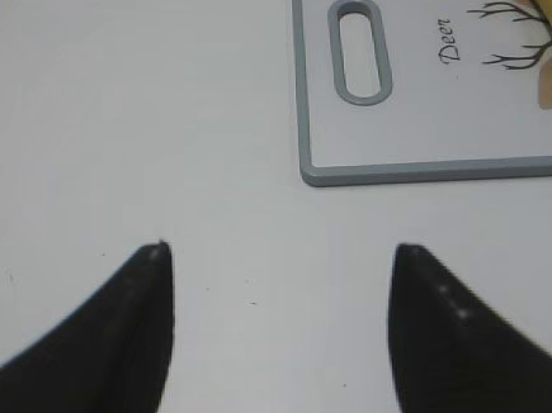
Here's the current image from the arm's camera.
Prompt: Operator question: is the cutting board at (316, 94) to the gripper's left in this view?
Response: no

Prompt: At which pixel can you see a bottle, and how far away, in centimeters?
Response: I can't find the bottle in this picture.

